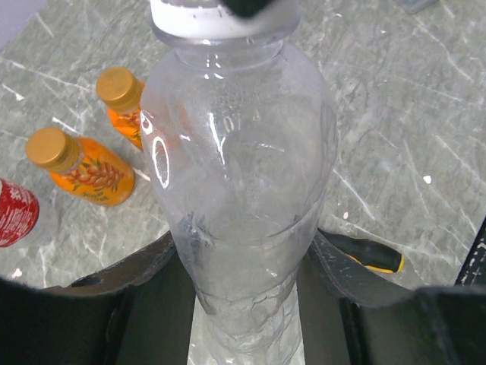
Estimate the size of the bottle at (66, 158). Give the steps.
Physical size: about 12.2 cm
Endpoints: (28, 139), (131, 191)
Size in the image = sqrt((131 - 28)^2 + (191 - 139)^2) = 115 px
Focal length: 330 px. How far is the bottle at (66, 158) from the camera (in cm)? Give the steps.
Distance from the camera = focal length * physical size / size in the image = 330 * 12.2 / 115 = 35.0 cm
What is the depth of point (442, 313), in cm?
3.3
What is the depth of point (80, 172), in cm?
32.8
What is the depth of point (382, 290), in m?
0.072
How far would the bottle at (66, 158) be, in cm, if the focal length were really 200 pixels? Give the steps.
Distance from the camera = focal length * physical size / size in the image = 200 * 12.2 / 115 = 21.2 cm
